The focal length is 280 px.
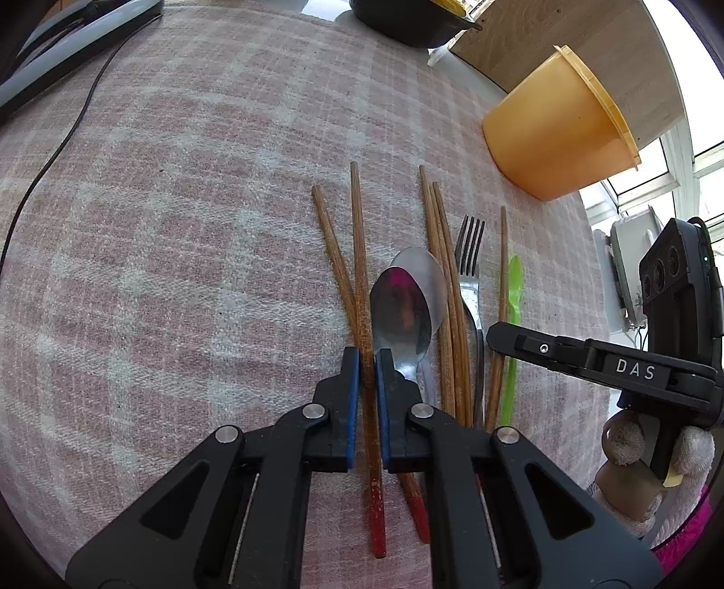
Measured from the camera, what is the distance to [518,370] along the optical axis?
18.3cm

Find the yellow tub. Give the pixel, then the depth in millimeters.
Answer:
[561,127], 164 millimeters

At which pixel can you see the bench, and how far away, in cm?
(180, 226), 10.6 cm

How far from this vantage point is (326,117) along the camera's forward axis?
6.20 inches

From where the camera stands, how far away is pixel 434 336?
0.497 feet

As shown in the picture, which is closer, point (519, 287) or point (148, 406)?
point (148, 406)

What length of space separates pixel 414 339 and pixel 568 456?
0.881 ft

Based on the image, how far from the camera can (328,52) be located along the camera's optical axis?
178 millimetres

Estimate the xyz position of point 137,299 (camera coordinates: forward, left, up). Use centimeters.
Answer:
(9.0, 9.7, -0.6)

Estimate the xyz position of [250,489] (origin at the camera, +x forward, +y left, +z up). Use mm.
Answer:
(59, 32, -57)

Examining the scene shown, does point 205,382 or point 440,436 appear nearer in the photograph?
point 440,436

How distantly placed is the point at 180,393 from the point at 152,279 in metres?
0.050

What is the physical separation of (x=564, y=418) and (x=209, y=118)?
38.5 centimetres

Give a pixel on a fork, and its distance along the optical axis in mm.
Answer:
(470, 263), 179 mm

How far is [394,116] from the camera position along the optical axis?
0.613 feet

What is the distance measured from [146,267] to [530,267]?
277mm

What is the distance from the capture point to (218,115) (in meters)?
0.124

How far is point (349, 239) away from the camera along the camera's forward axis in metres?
0.143

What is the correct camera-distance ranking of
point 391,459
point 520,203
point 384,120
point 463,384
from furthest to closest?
point 520,203 > point 384,120 > point 463,384 > point 391,459

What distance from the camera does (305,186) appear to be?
139 mm
